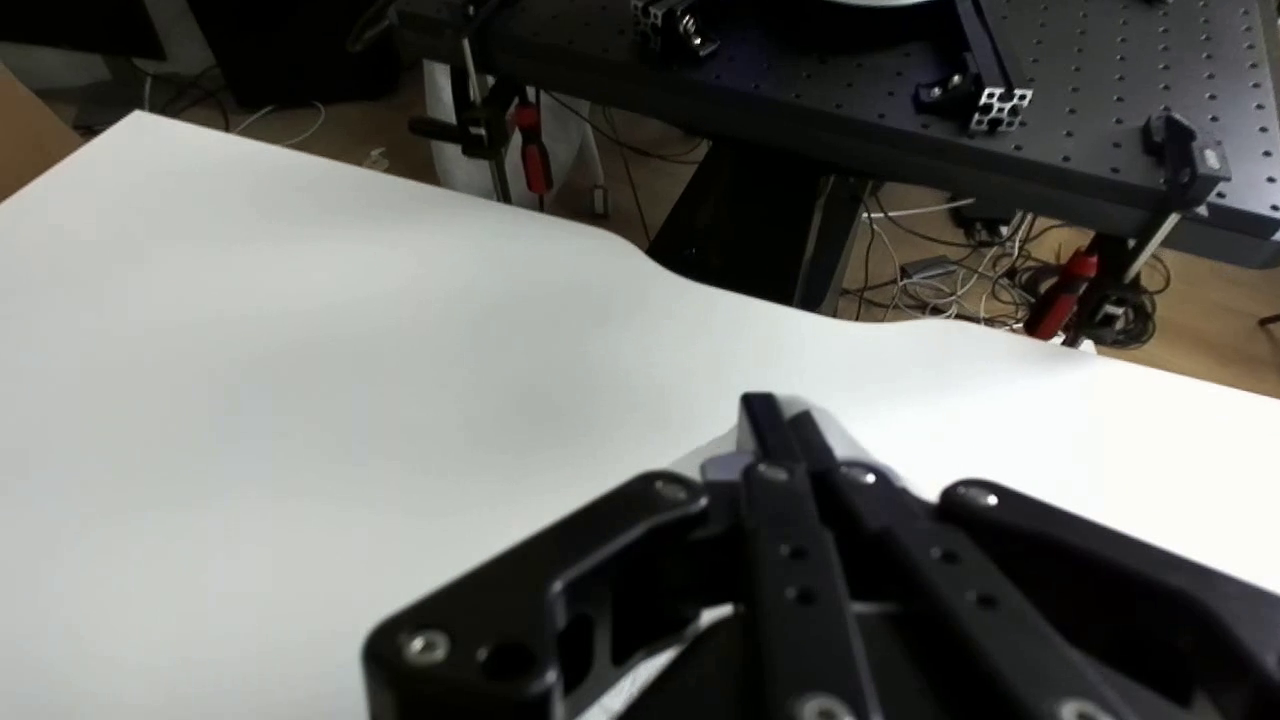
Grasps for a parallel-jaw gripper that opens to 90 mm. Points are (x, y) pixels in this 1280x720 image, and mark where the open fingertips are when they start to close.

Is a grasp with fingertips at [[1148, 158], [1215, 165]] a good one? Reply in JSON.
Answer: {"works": true}

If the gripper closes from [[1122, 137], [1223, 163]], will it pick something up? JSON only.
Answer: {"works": true}

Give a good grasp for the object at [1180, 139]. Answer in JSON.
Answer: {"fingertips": [[1131, 158], [1238, 174]]}

